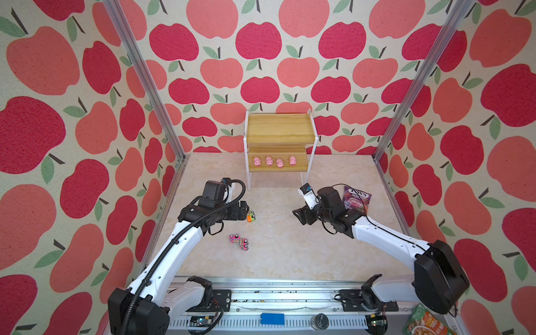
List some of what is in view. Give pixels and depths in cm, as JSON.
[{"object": "pink green toy truck", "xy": [244, 242], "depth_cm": 87.4}, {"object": "pink toy car", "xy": [235, 239], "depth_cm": 88.5}, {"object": "pink pig toy near shelf", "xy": [292, 160], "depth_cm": 96.3}, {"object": "wooden two-tier shelf", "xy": [281, 142], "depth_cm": 82.3}, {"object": "pink pig toy", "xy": [256, 161], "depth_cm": 95.8}, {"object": "pink pig toy", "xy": [269, 160], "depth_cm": 95.9}]
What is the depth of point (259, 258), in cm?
86.2
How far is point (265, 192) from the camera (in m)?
1.08
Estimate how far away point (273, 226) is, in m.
0.95
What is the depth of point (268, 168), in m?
0.96
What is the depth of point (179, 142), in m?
1.20
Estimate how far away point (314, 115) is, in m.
1.07
